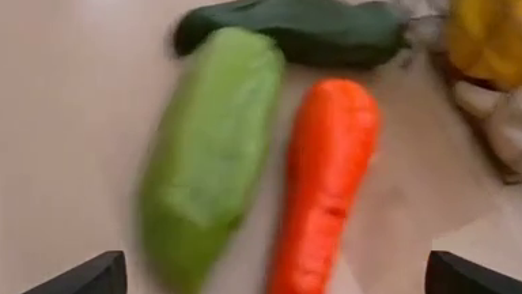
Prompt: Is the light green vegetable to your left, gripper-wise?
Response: yep

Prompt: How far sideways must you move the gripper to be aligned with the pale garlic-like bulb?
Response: right: 13.9 centimeters

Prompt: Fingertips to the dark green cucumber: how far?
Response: 16.3 centimeters

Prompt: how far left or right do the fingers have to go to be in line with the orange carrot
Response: right: 2.6 centimeters

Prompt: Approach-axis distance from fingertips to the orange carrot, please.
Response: 8.2 centimeters

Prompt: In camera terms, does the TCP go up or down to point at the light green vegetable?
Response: up

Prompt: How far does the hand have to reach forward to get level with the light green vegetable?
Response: 7.5 centimeters

